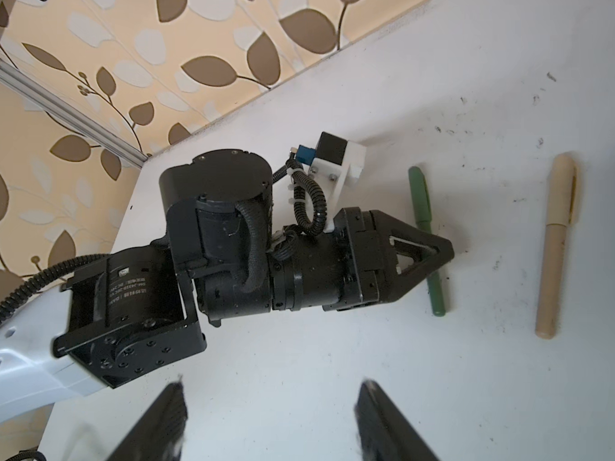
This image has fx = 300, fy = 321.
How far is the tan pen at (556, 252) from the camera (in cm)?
22.4
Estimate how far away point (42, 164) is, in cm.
76.8
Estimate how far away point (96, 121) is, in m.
0.844
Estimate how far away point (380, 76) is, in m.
0.426
